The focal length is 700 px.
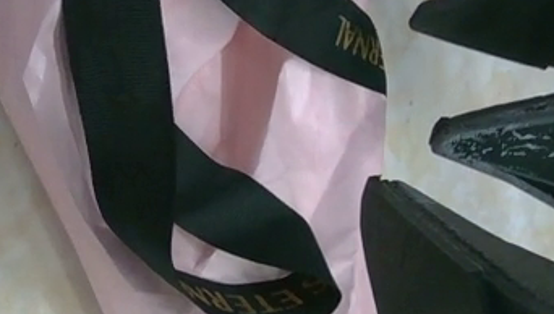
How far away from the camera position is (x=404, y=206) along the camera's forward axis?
132 millimetres

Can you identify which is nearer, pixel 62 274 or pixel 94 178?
pixel 94 178

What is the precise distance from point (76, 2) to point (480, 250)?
0.350 feet

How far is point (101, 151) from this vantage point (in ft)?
0.571

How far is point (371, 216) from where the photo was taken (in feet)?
0.471

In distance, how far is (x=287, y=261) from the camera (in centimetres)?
21.9

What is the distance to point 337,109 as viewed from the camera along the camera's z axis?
251 mm

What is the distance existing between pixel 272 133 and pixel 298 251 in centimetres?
3.9

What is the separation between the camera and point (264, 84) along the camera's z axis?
0.763 feet

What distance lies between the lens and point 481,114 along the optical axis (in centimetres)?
23.3

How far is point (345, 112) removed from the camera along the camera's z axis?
25.4cm

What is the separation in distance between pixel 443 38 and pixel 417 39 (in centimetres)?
8.4

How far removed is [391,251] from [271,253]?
89mm

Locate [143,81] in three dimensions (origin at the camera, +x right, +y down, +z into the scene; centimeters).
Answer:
(-3.3, -1.9, 17.1)

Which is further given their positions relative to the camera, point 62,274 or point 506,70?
point 506,70

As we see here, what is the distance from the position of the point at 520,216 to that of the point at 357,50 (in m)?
0.249

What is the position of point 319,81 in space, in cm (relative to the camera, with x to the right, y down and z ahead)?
(1.4, -2.6, 24.3)

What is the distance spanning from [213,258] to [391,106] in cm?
17.0

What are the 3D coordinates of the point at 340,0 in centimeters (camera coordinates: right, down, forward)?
(2.0, -5.0, 22.4)

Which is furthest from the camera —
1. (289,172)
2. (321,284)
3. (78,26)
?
(289,172)

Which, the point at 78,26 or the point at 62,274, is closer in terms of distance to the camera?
the point at 78,26

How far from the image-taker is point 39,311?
0.237m

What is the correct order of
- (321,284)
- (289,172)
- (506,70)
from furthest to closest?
(506,70), (289,172), (321,284)
